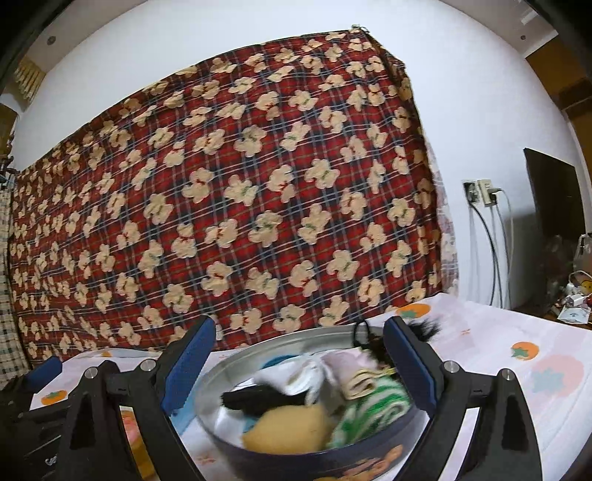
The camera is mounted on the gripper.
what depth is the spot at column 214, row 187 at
46 cm
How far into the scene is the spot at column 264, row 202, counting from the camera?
46 cm
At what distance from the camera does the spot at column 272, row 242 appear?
48 cm
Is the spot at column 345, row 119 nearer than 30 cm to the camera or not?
No
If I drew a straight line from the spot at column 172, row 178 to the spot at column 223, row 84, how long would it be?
30 cm
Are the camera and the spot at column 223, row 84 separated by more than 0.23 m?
Yes
